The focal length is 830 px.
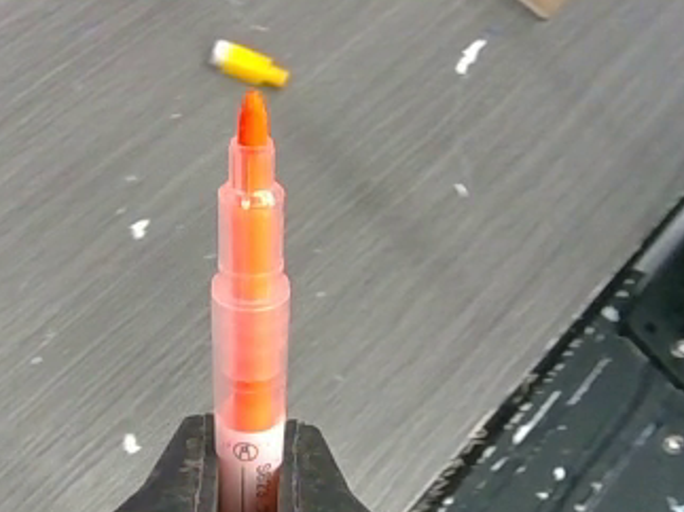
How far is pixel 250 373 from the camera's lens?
107 mm

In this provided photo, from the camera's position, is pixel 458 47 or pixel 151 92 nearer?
pixel 151 92

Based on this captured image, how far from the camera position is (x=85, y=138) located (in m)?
0.413

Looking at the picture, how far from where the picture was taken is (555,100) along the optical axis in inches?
21.12

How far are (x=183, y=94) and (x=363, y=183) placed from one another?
0.352ft

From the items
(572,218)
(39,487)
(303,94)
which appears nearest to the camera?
(39,487)

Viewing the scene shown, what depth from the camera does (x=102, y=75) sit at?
0.429m

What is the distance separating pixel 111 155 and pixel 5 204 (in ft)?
0.193

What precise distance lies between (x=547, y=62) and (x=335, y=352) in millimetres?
247

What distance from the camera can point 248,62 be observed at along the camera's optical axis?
17.79 inches

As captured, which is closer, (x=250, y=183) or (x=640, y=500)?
(x=250, y=183)

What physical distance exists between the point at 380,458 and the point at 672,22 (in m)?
0.380

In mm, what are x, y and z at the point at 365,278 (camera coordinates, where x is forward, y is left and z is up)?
(441, -11, -12)

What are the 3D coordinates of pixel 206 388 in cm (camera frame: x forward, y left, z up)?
(38.7, 6.5, -6.3)

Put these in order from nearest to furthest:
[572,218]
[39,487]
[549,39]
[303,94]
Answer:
[39,487]
[303,94]
[572,218]
[549,39]

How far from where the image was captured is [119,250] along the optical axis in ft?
1.303

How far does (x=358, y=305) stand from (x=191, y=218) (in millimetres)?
97

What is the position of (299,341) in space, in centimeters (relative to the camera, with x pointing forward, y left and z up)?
(41.3, 2.2, -4.3)

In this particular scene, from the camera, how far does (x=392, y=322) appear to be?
437mm

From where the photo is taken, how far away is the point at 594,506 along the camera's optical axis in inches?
17.19

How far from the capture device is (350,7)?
0.505m

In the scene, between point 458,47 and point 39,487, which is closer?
point 39,487
